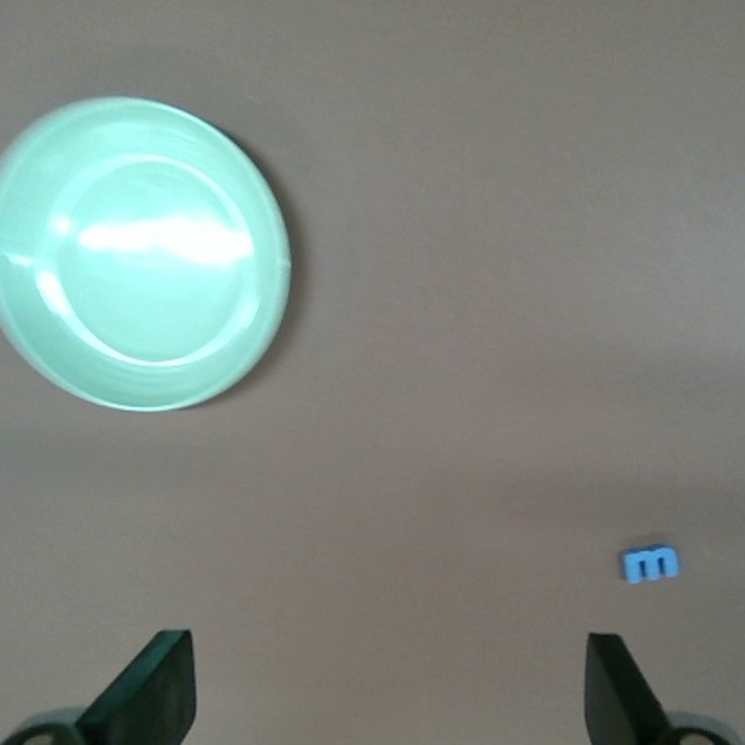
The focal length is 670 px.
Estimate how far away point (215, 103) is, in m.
0.438
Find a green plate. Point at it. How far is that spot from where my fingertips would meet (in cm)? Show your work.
Where the fingertips would meet: at (389, 670), depth: about 16.4 cm
Green plate: at (134, 239), depth: about 45.1 cm
Forward = object depth - fingertip depth = 45.1 - 16.4 = 28.7 cm
Right of the fingertips: about -19.2 cm
Down from the fingertips: about -18.5 cm
Distance = sqrt(forward^2 + right^2 + down^2) = sqrt(28.7^2 + (-19.2)^2 + (-18.5)^2) = 39.2 cm
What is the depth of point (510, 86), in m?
0.434
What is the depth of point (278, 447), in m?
0.479
